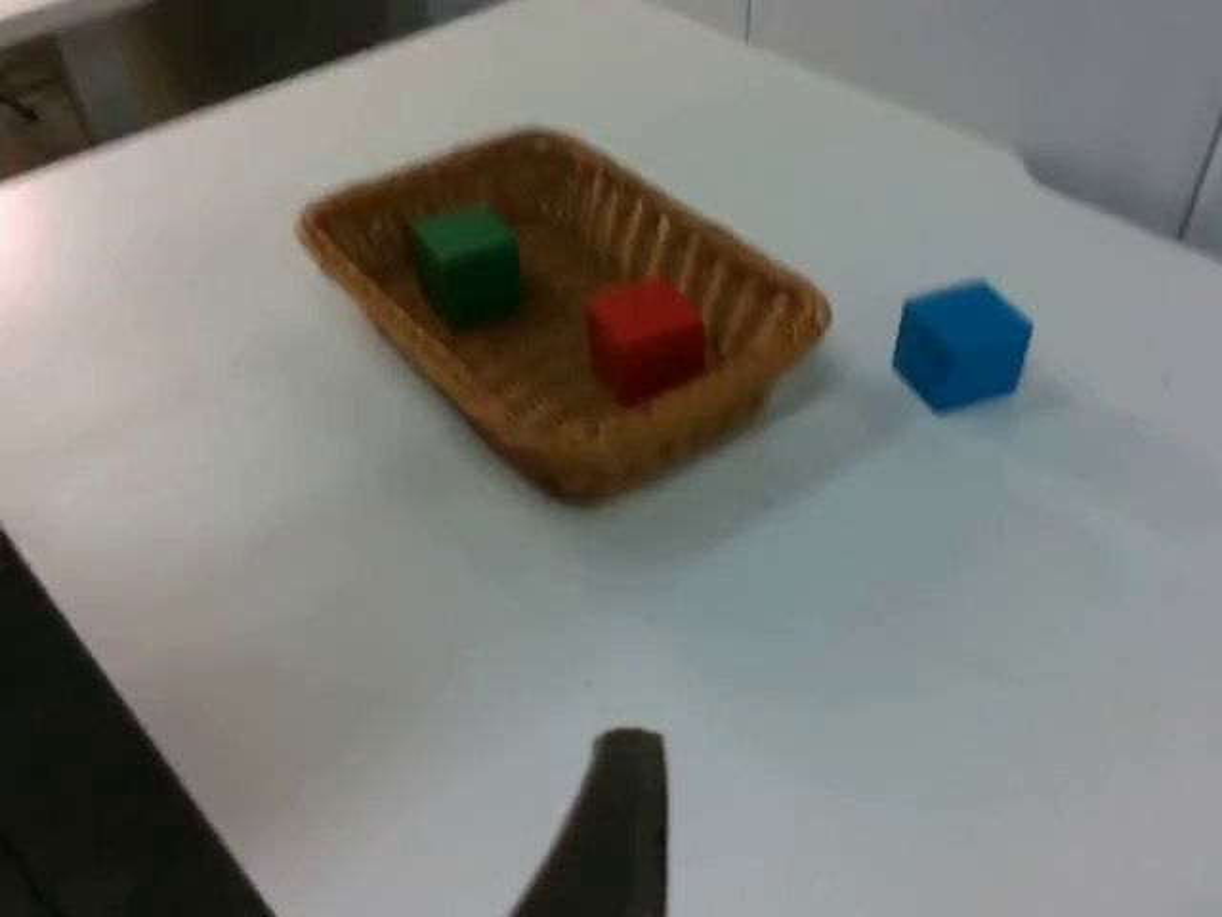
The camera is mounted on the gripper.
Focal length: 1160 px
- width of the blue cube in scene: 77 millimeters
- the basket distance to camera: 562 millimeters
